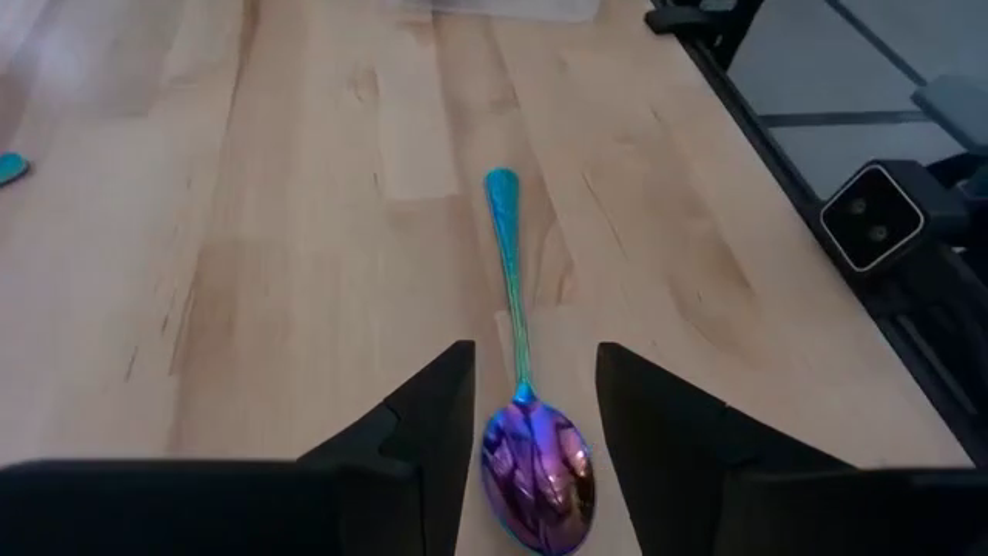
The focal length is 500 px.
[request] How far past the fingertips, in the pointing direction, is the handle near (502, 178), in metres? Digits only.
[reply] 0.198
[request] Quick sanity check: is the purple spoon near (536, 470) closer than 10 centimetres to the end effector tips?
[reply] Yes
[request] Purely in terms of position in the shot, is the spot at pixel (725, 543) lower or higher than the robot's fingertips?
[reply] Lower
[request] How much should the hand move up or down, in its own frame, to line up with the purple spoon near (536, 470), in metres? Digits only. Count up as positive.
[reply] -0.067
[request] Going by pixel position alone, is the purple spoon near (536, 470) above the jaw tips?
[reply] No
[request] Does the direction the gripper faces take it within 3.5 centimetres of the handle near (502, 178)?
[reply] Yes
